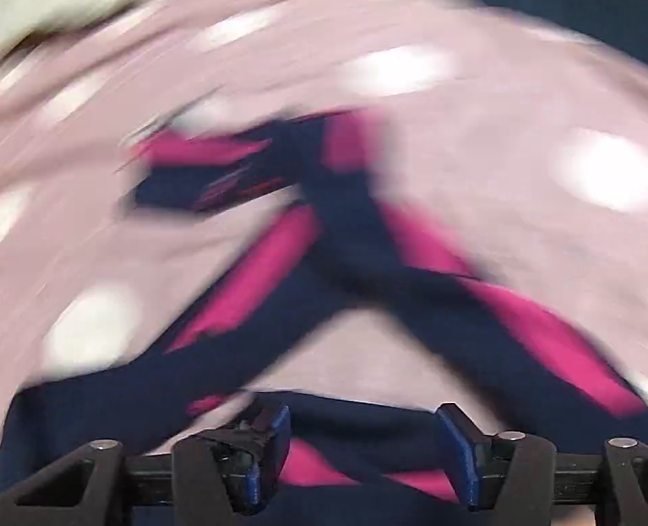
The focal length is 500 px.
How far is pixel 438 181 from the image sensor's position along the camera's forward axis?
0.34 metres

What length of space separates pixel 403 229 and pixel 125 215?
0.22 m

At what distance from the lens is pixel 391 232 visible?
313 mm

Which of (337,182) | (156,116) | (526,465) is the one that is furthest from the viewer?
(156,116)

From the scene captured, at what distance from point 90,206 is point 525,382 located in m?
0.36

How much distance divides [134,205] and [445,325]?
0.26 metres

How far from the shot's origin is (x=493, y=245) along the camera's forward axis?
1.003 ft

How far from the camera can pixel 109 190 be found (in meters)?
0.41

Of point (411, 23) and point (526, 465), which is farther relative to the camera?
point (411, 23)

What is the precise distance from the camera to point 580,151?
33.4 centimetres

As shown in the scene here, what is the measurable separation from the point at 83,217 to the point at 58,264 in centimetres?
4.7

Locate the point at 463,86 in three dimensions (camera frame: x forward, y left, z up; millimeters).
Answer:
(392, -114, 148)

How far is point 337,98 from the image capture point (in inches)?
16.09

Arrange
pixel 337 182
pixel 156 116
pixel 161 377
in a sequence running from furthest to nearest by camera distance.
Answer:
pixel 156 116
pixel 337 182
pixel 161 377

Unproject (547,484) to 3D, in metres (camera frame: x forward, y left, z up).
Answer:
(0.070, -0.036, -0.036)

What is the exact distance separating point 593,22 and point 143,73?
0.68m

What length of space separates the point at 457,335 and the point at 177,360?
15.7 cm

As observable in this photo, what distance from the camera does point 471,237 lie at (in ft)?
1.02

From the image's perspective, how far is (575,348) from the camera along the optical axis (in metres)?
0.24

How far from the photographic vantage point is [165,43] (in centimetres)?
52.9

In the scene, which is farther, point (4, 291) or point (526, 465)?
point (4, 291)

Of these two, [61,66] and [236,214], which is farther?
[61,66]

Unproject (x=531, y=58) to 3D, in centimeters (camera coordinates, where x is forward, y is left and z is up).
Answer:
(39.9, -18.2, 18.6)
